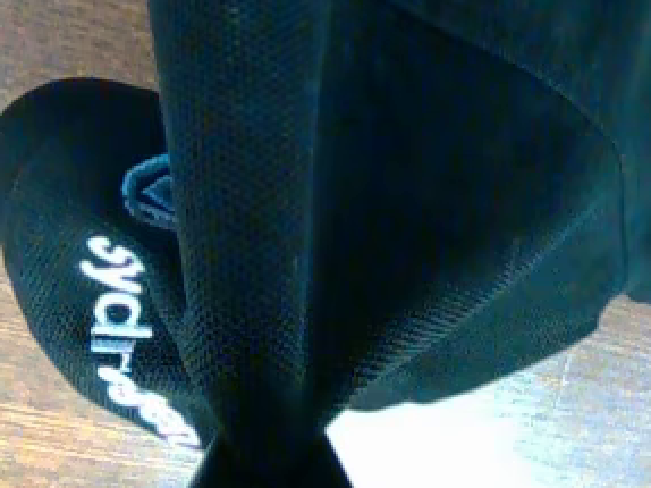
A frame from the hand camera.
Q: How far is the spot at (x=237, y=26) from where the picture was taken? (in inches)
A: 3.5in
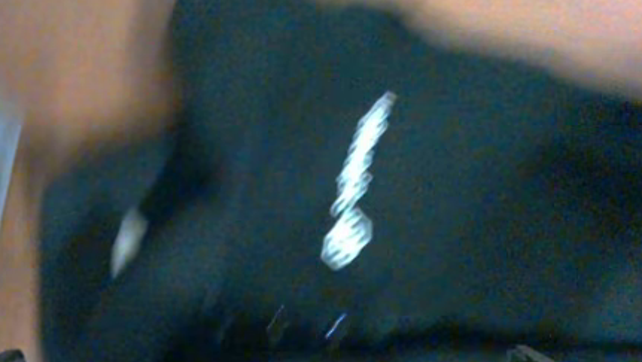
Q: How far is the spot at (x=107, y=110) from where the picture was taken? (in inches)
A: 10.2in
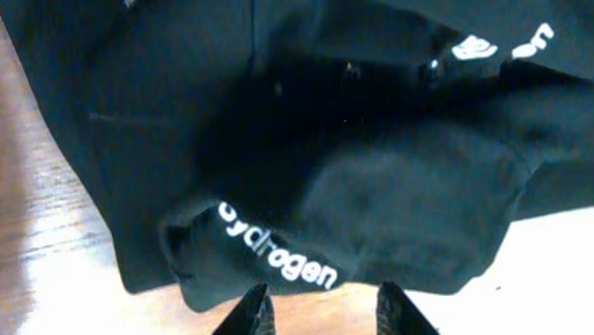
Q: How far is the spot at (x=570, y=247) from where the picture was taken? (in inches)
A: 10.9in
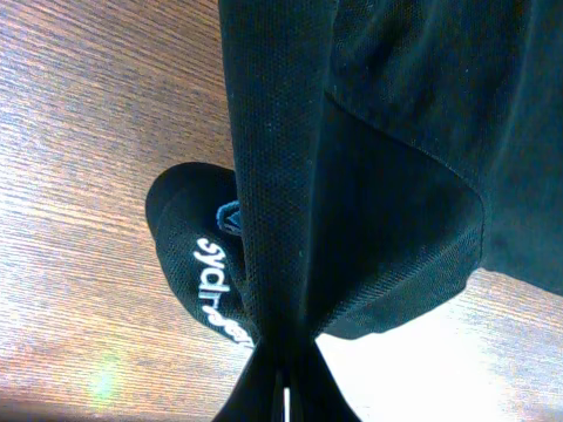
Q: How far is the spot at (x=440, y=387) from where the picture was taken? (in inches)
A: 10.7in
